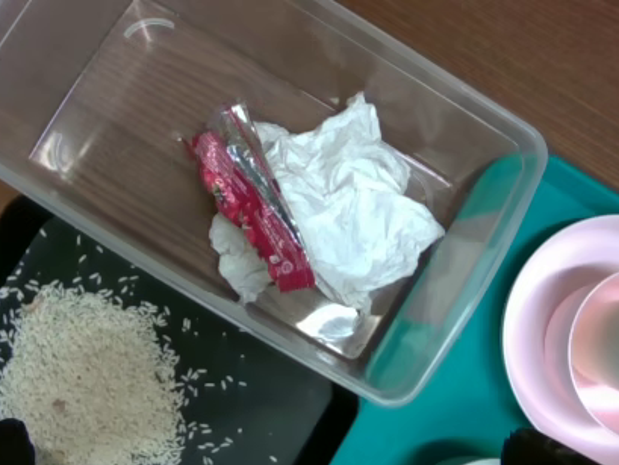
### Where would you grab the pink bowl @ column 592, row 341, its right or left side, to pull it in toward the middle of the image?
left

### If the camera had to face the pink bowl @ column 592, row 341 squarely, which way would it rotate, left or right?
right

